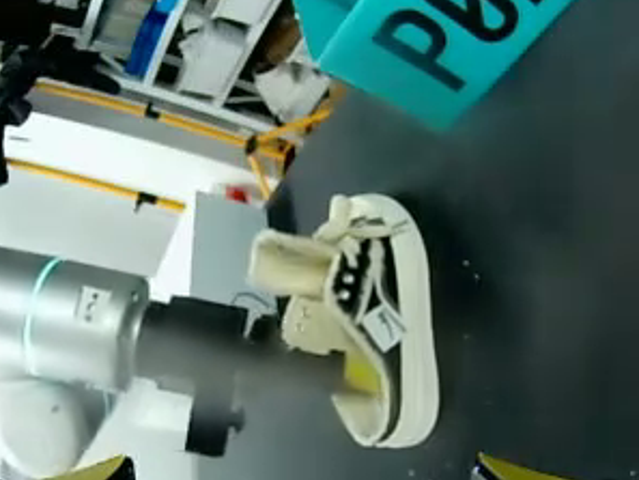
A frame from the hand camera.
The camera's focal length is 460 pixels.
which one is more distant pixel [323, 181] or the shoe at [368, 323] Pixel [323, 181]
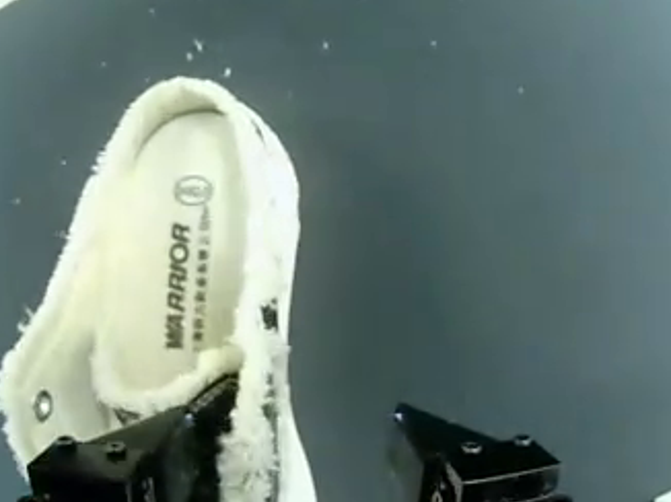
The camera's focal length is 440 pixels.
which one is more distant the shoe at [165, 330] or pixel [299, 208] Pixel [299, 208]
